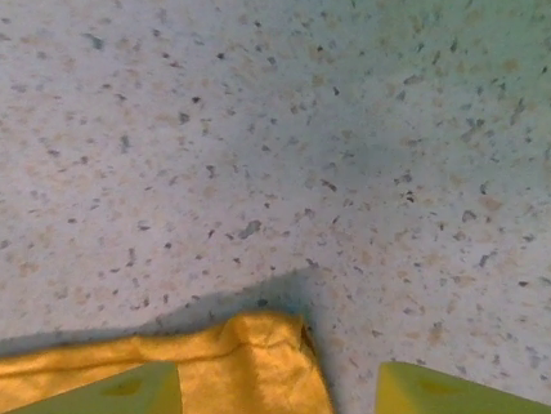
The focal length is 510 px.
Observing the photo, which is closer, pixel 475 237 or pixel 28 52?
pixel 475 237

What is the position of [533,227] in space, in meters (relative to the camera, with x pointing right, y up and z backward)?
(0.068, -0.005, -0.133)

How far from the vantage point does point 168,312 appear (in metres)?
0.152

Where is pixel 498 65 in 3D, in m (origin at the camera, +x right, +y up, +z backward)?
(0.059, 0.037, -0.132)

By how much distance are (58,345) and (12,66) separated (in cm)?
9.0

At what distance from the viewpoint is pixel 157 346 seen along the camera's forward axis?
14.9cm

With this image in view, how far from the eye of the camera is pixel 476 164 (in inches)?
5.30

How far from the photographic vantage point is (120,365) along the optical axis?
6.03 inches

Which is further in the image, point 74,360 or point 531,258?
point 74,360

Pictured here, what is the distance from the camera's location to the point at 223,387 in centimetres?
14.4

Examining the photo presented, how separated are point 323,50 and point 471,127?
45mm

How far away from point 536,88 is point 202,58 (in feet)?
0.300

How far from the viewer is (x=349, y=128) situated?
14.0 centimetres

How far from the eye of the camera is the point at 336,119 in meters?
0.141

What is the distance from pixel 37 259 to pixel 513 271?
141 mm

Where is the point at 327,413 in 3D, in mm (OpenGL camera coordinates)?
(14, -57, -141)

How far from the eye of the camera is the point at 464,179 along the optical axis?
135mm

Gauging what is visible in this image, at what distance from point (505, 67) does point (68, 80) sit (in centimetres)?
12.7

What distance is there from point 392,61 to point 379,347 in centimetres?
7.9

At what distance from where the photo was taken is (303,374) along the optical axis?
5.44 inches
